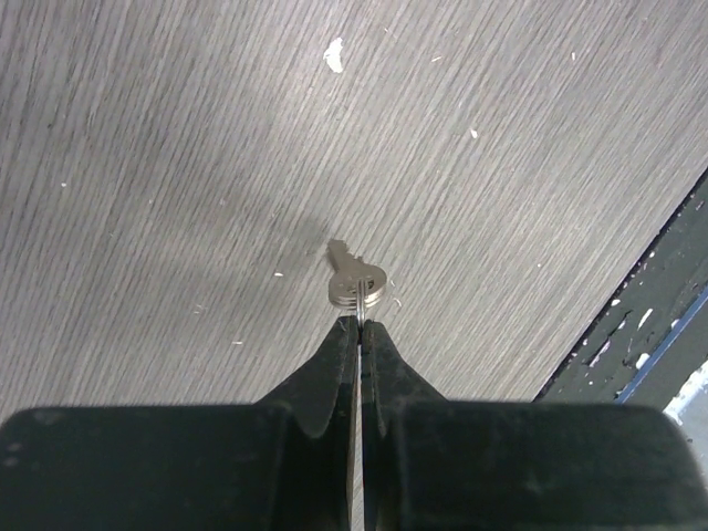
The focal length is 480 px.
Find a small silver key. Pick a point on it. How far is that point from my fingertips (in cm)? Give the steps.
Where the fingertips would meet: pixel (354, 325), depth ≈ 14.9 cm
Small silver key: pixel (353, 271), depth ≈ 16.9 cm
Forward = object depth - fingertip depth = 16.9 - 14.9 = 2.0 cm
Right of the fingertips ≈ -0.1 cm
Down from the fingertips ≈ -1.7 cm
Distance = sqrt(forward^2 + right^2 + down^2) = sqrt(2.0^2 + (-0.1)^2 + (-1.7)^2) = 2.6 cm
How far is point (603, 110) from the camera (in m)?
0.203
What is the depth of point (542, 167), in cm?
20.7
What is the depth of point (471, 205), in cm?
20.4
